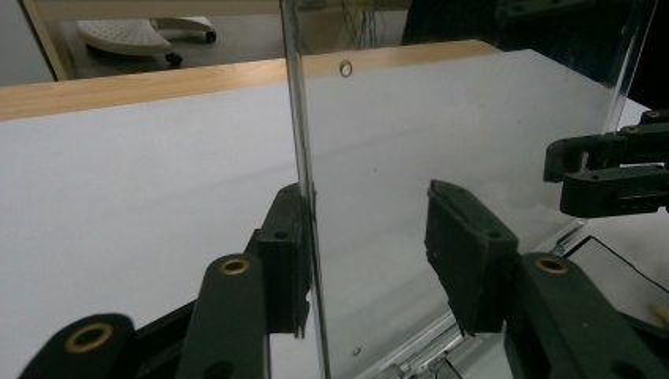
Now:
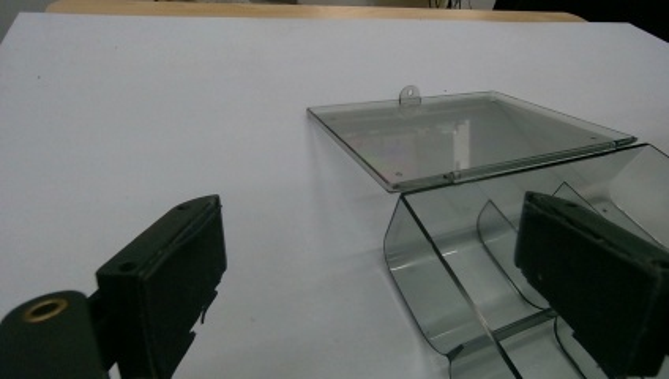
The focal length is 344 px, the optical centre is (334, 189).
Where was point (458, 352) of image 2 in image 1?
out of view
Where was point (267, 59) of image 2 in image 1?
[162, 164]
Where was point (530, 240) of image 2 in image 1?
on the gripper
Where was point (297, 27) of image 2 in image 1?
[198, 108]
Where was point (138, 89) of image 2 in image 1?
out of view
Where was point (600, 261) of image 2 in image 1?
on the gripper
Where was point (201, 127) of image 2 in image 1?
[70, 300]
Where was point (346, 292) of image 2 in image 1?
out of view
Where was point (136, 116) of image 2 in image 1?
out of view
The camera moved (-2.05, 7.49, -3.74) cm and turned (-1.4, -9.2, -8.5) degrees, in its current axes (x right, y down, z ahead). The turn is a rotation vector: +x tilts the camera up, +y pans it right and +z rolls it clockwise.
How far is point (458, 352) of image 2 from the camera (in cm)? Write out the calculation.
Match in image 1: out of view, so can't triangulate
Depth ~ 13.4 cm
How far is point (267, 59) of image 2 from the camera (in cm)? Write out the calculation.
Match in image 1: (162, 164)
Lens distortion: small
With the camera's turn undone = (162, 164) rotated by (1.4, 9.2, 8.5) degrees = (232, 138)
Parallax in y = 138 - 59 = 79 px
Pixels from centre = 138 - 189 = -51 px
Depth = (focal length * move down - pixels from centre * move ahead) / parallax = (344 * 7.49 - (-51) * (-3.74)) / 79 = (2576.56 - 190.74) / 79 = 2385.82 / 79 = 30.2 cm
